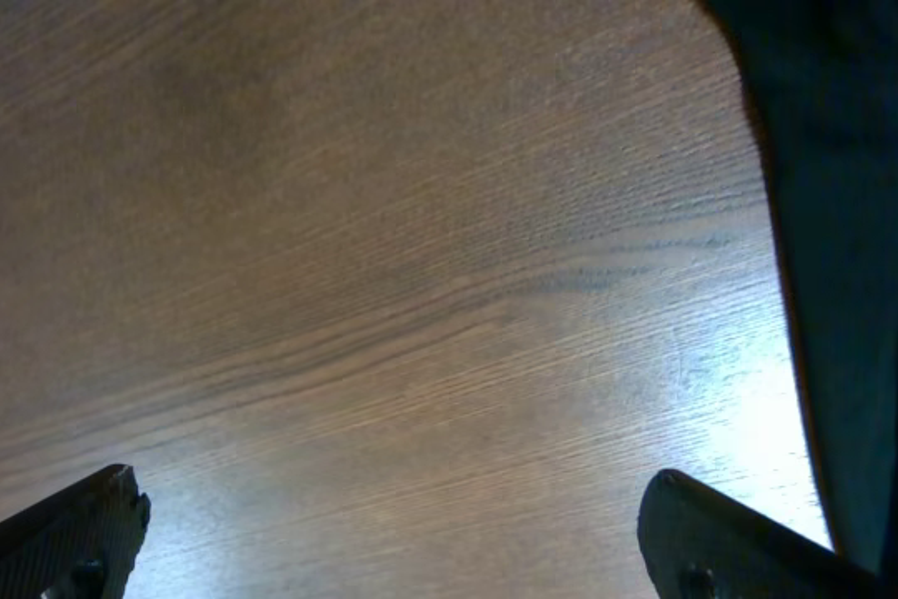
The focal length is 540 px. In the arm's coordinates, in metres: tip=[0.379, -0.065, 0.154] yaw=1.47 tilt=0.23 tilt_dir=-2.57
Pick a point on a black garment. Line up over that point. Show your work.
Black garment: pixel (833, 55)
Going straight down, the gripper lands at: (444, 286)
Offset right in the image ≈ 0.141 m
Offset up in the image ≈ 0.096 m
Image right, in the arm's axes = (cos(yaw), sin(yaw)) = (cos(1.47), sin(1.47)) = (0.101, 0.995)
Image up, in the arm's axes = (-sin(yaw), cos(yaw)) = (-0.995, 0.101)
Move = offset right · image right + offset up · image up = 0.141 · (0.101, 0.995) + 0.096 · (-0.995, 0.101) = (-0.081, 0.150) m
Goal = tip + move = (0.379, -0.065) + (-0.081, 0.150) = (0.298, 0.085) m
Distance to move = √((-0.081)² + 0.150²) = 0.170 m
Already lined up (within 0.02 m)? 0.170 ≥ 0.02, so no
